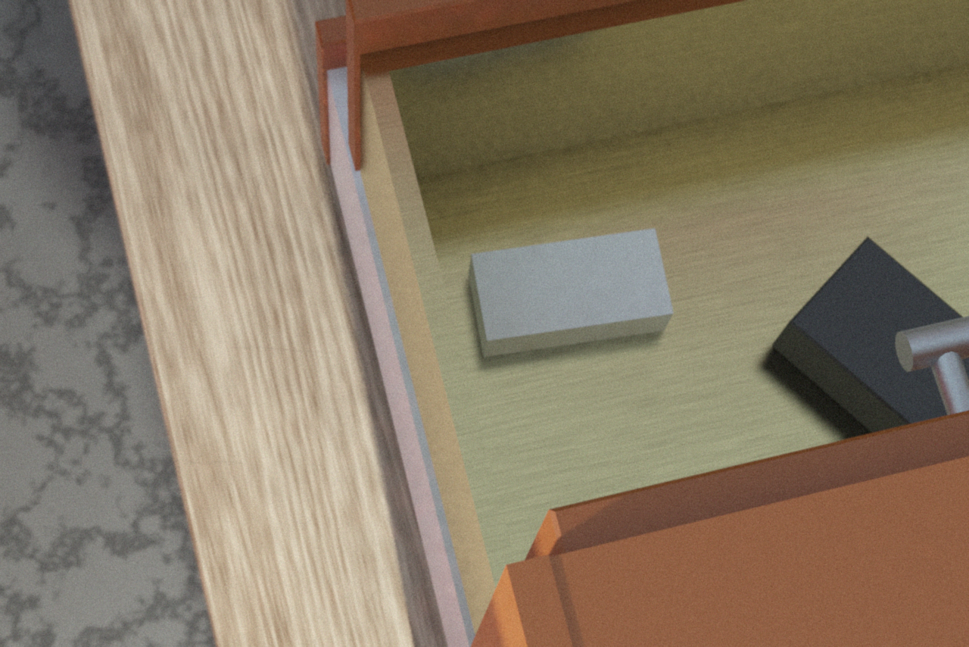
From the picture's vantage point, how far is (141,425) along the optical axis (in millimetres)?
1691

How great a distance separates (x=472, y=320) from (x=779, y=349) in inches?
4.59

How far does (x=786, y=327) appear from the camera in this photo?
0.638m

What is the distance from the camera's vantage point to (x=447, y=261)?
26.07 inches

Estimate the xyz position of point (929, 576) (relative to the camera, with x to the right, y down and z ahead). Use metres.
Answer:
(0.094, 0.053, 0.366)

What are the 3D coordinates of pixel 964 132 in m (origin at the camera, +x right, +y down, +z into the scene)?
(0.192, -0.076, 0.694)

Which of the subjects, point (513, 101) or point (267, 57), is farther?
point (267, 57)

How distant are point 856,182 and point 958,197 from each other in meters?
0.041

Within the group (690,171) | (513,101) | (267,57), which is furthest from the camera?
(267,57)

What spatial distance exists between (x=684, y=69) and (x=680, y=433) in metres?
0.135

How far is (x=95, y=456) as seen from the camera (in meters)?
1.679

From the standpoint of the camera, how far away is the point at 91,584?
5.381ft

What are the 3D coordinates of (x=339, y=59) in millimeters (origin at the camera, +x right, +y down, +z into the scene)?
(-60, -109, 718)

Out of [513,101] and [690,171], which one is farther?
[690,171]

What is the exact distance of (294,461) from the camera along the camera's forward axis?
78.3cm

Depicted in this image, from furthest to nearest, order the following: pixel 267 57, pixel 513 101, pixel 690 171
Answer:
1. pixel 267 57
2. pixel 690 171
3. pixel 513 101

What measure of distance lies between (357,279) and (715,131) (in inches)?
8.01

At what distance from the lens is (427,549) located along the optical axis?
0.749 m

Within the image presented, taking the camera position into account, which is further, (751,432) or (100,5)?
(100,5)

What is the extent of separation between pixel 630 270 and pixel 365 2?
0.151 metres

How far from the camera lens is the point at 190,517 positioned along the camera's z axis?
0.772 metres

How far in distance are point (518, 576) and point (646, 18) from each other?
0.284m

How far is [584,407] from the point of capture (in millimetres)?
648
